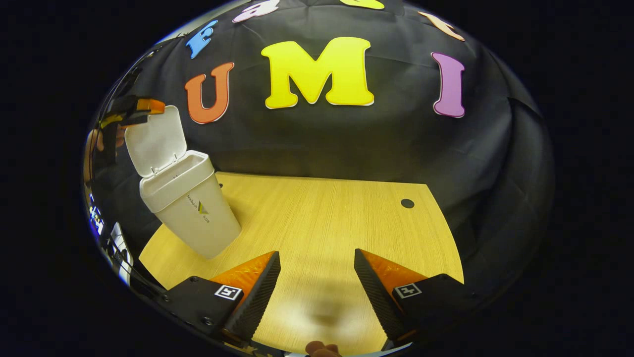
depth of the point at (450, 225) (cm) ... 64.1
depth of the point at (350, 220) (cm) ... 48.6
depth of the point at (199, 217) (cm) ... 29.9
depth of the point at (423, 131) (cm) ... 43.5
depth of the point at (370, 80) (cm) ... 36.9
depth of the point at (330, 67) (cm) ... 36.2
